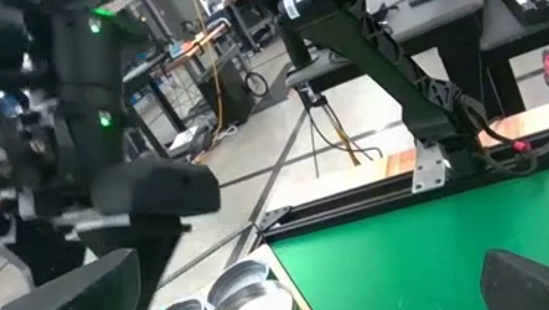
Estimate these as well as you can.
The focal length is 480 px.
- Pixel x=151, y=274 or pixel x=198, y=31: which one is farther away from the camera?
- pixel x=198, y=31
- How far is pixel x=331, y=226 from me, looking through this camera (inches)?
- 31 inches
- What distance separates pixel x=15, y=235 from the camera (inches)?
- 12 inches
